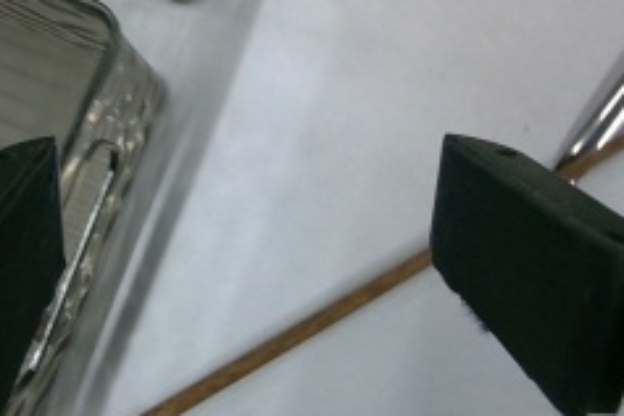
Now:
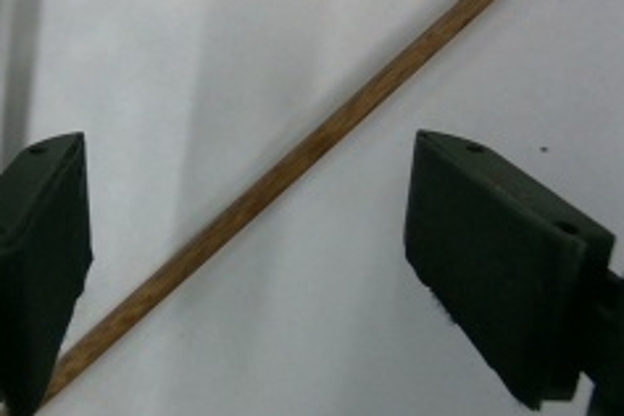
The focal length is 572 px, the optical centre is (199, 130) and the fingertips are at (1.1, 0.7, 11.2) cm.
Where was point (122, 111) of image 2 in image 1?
[242, 235]
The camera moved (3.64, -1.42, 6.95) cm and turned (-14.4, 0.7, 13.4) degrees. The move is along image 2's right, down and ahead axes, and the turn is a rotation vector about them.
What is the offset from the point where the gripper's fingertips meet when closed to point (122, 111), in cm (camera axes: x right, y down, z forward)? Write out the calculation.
In image 1: (242, 235)
Lens distortion: small
Without the rotation = (242, 235) rotated by (14.4, -0.7, -13.4) degrees = (241, 79)
Parallax in x = 241 - 122 = 119 px
Pixels from centre = 241 - 199 = 42 px
Depth = (focal length * move right - pixels from centre * move ahead) / parallax = (572 * 3.64 - 42 * 6.95) / 119 = (2082.08 - 291.9) / 119 = 1790.18 / 119 = 15.0 cm
Right of the camera = (x - centre x) * depth / focal length = (122 - 199) * 15.0 / 572 = -2.0 cm
Down from the camera = (y - centre y) * depth / focal length = (111 - 130) * 15.0 / 572 = -0.5 cm
Offset = (right, down, depth) - fingertips = (-2.0, -0.5, 15.0) - (1.1, 0.7, 11.2) = (-3.1, -1.2, 3.8) cm
Between the fingers? no
